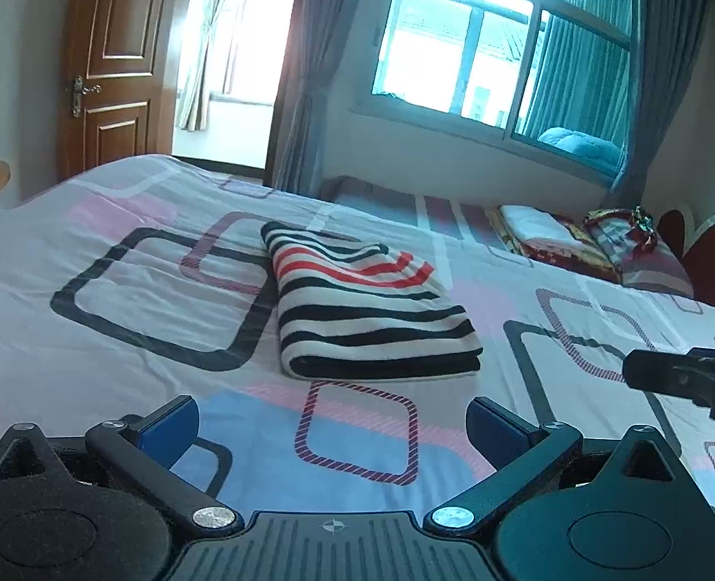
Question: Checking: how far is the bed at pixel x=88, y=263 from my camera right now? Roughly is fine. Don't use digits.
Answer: forty-three centimetres

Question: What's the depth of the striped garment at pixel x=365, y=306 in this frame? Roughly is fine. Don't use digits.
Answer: forty-five centimetres

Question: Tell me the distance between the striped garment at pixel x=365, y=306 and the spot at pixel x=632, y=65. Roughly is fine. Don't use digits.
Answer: two hundred forty centimetres

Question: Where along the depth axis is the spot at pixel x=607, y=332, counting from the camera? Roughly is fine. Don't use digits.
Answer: sixty-three centimetres

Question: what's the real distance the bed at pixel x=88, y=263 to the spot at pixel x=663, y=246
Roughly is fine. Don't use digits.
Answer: two hundred twenty-seven centimetres

